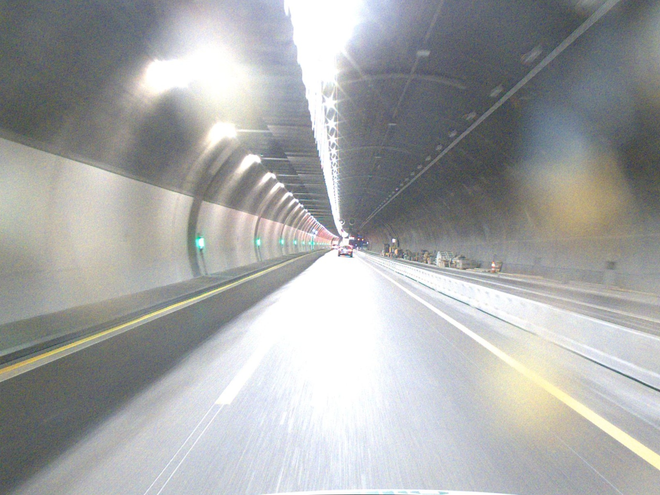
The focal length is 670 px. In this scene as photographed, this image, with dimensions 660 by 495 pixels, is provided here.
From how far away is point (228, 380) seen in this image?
750cm

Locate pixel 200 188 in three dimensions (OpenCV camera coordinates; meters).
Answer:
(-5.04, -2.19, 26.26)

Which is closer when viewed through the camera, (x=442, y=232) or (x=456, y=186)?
(x=456, y=186)

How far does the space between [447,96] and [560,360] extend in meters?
22.4

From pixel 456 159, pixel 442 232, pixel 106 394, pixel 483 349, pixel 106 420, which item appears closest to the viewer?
pixel 106 420

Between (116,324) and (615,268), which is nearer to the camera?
(116,324)

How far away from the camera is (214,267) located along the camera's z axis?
3026 centimetres

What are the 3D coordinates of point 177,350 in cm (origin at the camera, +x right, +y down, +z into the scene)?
(-217, 141, 963)

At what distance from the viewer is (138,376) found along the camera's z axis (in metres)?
7.78

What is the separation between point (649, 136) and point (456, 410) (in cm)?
1738

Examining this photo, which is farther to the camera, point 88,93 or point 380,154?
point 380,154

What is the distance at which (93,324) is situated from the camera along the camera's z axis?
39.6 feet

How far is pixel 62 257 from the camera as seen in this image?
46.9 ft

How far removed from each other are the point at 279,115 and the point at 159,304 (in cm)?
789

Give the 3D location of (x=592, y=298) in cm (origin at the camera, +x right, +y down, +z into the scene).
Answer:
(778, 143, 1943)

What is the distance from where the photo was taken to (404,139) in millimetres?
42353

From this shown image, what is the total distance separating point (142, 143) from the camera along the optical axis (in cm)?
1773

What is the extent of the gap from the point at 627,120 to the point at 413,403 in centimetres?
1762

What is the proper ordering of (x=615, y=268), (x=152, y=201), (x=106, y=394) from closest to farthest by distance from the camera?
1. (x=106, y=394)
2. (x=152, y=201)
3. (x=615, y=268)

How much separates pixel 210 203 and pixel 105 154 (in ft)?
43.3

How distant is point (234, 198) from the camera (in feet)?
112

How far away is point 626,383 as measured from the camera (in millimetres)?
7298

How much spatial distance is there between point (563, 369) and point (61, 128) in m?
10.1
